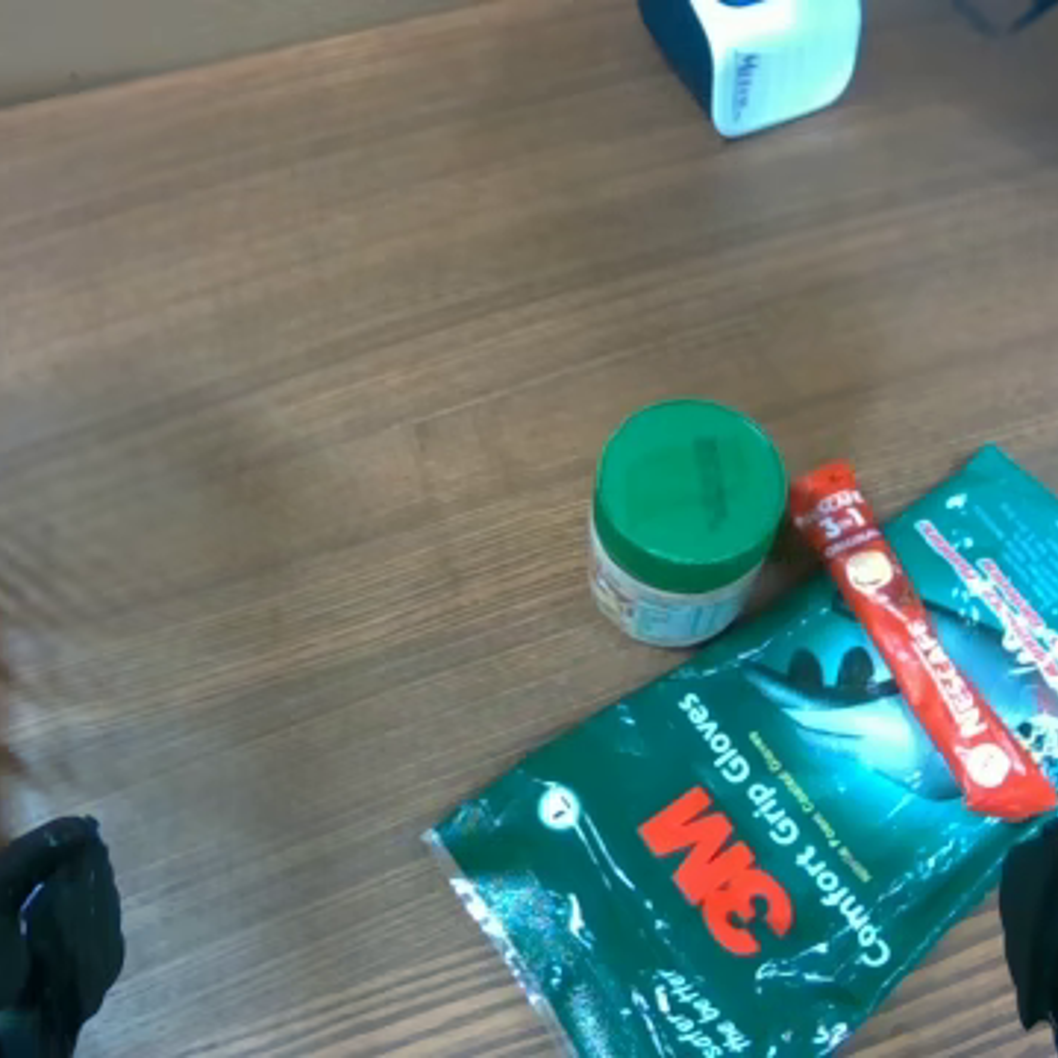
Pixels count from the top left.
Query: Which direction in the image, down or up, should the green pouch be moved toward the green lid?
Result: up
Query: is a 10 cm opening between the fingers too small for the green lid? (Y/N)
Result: N
